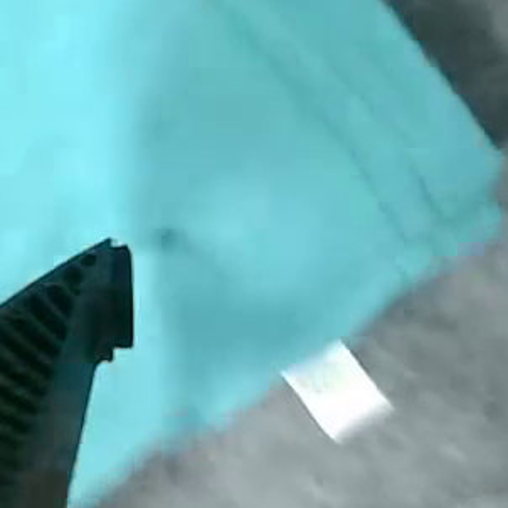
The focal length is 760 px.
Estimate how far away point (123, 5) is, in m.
0.13
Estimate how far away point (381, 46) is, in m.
0.13
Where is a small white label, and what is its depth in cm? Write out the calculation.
Position in the image: (338, 392)
Endpoints: (309, 412), (365, 371)
Apparent span = √((365 - 309)² + (412 - 371)²) = 69 px
Actual span ≈ 1.5 cm
Distance = focal length · actual span / apparent span = 760 · 1.5 / 69 = 16.5 cm
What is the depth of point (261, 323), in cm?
14.4
